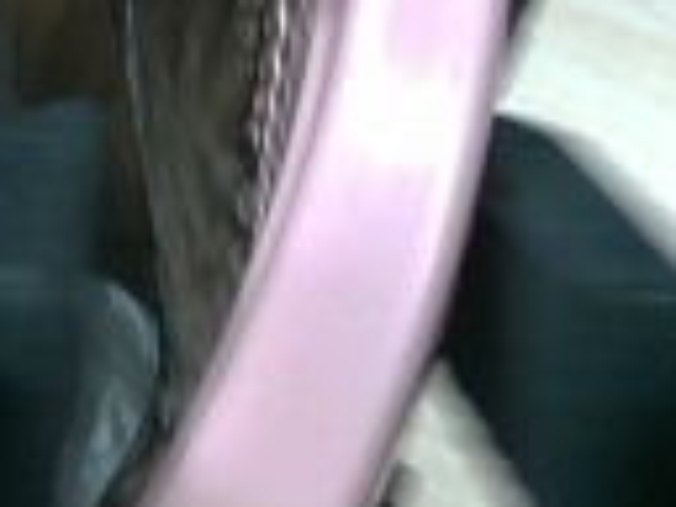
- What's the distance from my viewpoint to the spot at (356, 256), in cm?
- 7.0 cm.
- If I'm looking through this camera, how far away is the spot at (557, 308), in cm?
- Somewhere near 7.3 cm.
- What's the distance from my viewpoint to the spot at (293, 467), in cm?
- Close to 6.6 cm.
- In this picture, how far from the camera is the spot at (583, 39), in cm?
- The depth is 38.2 cm.
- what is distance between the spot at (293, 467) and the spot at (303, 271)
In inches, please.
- 0.4 in or so.
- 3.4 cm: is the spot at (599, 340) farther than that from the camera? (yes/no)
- yes
